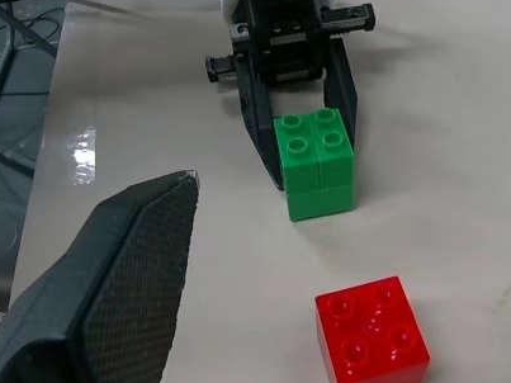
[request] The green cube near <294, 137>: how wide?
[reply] 0.015 metres
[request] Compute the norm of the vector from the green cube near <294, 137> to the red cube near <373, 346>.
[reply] 0.091 metres
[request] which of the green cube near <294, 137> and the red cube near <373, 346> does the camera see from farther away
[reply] the green cube
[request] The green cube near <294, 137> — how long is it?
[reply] 0.034 metres
